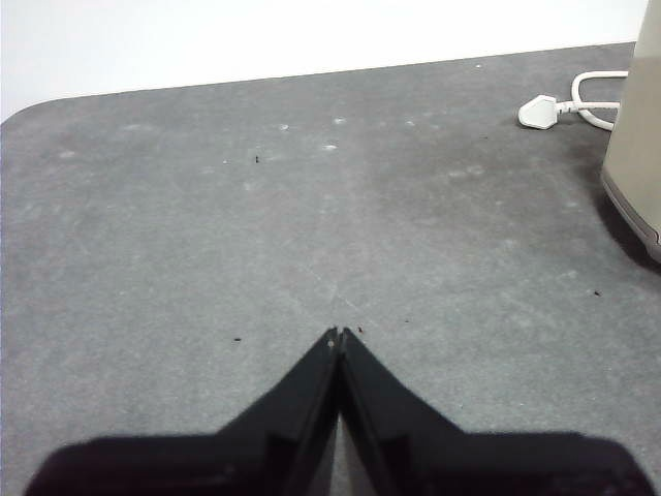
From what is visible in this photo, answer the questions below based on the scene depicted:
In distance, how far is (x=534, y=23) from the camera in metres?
0.672

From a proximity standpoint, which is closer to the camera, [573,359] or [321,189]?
[573,359]

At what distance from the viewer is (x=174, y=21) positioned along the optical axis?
24.42 inches

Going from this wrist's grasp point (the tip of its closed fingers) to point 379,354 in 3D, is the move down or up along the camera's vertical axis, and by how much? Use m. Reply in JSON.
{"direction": "down", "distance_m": 0.031}

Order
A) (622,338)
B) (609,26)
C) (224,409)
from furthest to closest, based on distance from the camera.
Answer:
(609,26) → (622,338) → (224,409)

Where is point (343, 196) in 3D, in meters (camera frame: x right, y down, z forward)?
(0.004, -0.044, 0.397)

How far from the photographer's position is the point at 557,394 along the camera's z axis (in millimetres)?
230

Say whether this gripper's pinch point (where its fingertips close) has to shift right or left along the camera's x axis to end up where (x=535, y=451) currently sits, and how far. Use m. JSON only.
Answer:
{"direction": "right", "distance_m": 0.023}

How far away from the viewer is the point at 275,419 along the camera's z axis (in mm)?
83

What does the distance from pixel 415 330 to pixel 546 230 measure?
0.458 feet

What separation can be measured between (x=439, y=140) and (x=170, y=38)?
401 mm

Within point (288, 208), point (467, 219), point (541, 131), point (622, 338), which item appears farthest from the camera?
point (541, 131)

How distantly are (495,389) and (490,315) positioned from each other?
0.171 ft

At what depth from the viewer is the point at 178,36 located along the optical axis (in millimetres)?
631

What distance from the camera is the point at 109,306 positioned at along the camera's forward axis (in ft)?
0.995

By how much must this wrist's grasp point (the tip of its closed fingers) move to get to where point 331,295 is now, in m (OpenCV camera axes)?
(-0.004, 0.003, 0.166)

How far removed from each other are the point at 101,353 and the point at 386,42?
56.6 centimetres

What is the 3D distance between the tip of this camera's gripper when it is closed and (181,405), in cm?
14.2

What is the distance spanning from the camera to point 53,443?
22.6cm

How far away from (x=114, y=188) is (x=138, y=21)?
307 millimetres

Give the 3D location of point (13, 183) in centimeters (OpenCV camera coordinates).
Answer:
(-31.5, -6.3, 45.7)

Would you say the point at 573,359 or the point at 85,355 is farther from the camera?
the point at 85,355

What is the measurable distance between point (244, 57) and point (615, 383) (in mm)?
600

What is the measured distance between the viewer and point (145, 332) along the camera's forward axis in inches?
11.11

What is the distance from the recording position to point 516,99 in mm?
548

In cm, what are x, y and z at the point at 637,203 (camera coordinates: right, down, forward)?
(19.1, -2.9, 30.1)

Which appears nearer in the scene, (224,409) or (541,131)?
(224,409)
